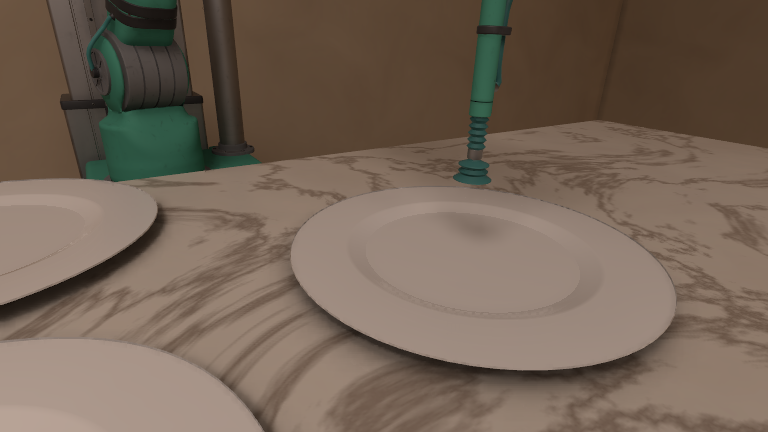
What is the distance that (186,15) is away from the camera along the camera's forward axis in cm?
146.5

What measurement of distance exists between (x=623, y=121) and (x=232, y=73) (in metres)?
2.970

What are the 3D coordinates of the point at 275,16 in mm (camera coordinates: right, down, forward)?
(-423, -778, 1630)

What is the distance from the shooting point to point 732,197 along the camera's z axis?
1.867 feet

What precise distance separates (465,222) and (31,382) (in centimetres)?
36.5

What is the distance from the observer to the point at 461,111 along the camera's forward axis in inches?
92.52

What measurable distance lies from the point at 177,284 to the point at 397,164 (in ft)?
1.351

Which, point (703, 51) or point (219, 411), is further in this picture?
point (703, 51)

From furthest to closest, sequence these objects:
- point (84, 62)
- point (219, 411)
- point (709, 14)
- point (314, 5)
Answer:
point (709, 14) > point (314, 5) > point (84, 62) > point (219, 411)

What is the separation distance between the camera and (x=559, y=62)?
2.686 m

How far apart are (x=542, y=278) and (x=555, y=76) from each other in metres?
2.733

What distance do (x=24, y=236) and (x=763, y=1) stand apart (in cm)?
326.8

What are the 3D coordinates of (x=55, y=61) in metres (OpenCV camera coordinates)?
(-1.030, -0.484, 1.311)

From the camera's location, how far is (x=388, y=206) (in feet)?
1.523

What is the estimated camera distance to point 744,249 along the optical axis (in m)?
0.419

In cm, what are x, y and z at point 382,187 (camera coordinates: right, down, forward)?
(-0.2, -3.8, 56.3)

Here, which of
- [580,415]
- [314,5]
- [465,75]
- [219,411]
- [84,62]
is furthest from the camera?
[465,75]

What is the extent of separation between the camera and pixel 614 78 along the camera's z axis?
2987 mm

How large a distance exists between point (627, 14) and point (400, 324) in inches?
132.65

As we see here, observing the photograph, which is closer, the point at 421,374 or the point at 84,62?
the point at 421,374

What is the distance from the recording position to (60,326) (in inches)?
10.96

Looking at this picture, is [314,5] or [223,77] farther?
[314,5]

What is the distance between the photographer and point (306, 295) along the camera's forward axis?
0.321 metres
